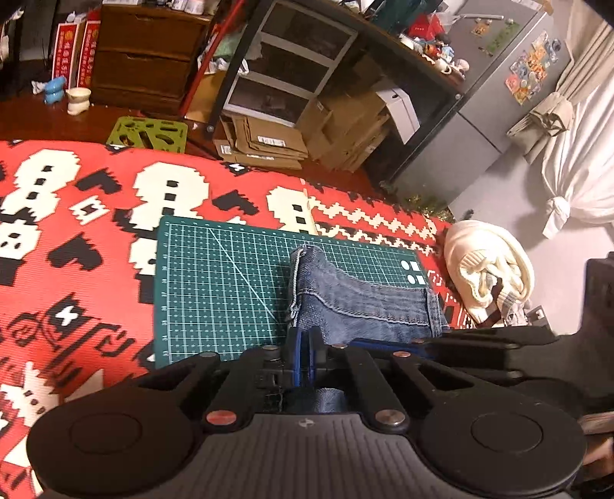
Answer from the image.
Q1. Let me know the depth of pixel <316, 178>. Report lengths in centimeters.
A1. About 124.6 cm.

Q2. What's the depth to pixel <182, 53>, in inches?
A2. Looks like 31.8 in.

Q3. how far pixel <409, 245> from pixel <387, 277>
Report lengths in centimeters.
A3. ~9.4 cm

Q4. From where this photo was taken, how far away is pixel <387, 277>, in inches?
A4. Roughly 11.7 in.

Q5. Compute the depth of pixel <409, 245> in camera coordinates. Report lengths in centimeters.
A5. Maybe 36.5 cm.

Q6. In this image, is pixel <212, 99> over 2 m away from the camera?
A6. No

